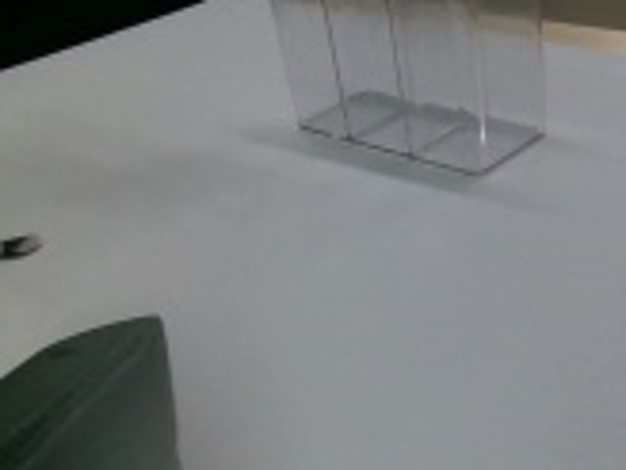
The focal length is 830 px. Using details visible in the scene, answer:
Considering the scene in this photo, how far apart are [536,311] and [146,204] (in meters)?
0.204

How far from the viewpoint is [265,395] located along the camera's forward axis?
0.271 metres

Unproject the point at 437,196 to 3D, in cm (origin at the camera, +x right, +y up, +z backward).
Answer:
(5.5, 1.7, -36.6)

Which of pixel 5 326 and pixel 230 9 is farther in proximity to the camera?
pixel 230 9

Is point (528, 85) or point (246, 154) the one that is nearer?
point (528, 85)

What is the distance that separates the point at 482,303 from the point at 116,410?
225mm

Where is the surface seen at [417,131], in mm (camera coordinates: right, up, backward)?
(50, 48, -389)

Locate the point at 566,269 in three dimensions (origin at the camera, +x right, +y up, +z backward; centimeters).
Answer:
(9.4, -1.2, -29.7)

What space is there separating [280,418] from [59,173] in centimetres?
24.5

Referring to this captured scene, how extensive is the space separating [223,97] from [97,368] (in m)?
0.455

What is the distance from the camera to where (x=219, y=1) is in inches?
28.83

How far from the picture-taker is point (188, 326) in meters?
0.315

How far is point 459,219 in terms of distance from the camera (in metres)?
0.344

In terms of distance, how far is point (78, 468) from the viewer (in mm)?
74

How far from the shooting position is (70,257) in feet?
1.237

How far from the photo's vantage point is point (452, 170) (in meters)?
0.385

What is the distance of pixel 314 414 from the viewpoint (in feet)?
0.845

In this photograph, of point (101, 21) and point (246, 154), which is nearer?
point (246, 154)

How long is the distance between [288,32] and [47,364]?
36.2 cm

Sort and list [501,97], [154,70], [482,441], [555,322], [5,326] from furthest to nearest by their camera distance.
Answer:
[154,70] > [501,97] > [5,326] > [555,322] > [482,441]

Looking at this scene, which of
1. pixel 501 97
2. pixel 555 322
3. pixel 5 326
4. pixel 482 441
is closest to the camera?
pixel 482 441

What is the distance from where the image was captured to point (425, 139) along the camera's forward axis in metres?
0.388
